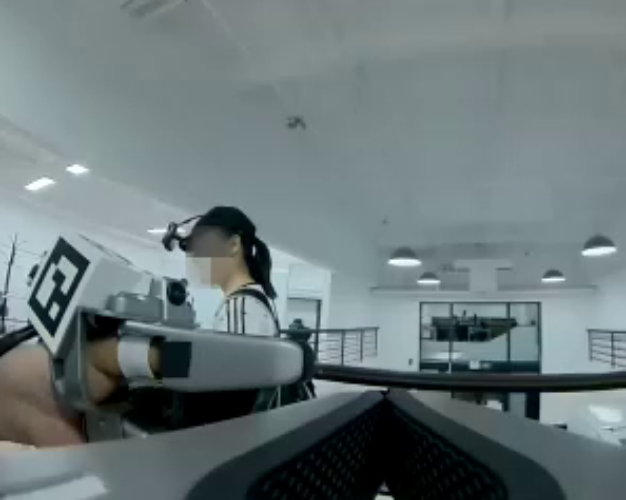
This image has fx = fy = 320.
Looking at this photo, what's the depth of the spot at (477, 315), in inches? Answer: 250.0 in
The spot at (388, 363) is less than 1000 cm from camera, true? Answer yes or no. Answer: yes
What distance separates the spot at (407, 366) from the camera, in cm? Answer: 660.9 cm
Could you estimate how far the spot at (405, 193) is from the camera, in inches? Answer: 200.1 in
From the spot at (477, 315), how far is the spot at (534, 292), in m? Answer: 1.467 m
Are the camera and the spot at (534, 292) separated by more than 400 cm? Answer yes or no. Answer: yes
